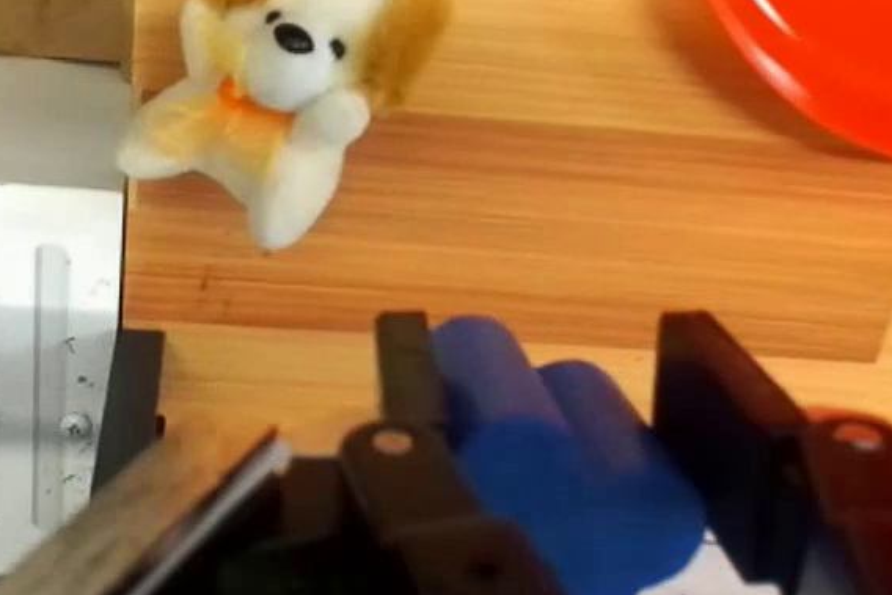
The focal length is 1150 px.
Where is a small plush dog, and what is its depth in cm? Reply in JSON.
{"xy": [314, 22], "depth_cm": 23.2}
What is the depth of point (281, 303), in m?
0.290
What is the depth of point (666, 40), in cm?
26.7
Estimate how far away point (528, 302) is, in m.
0.296
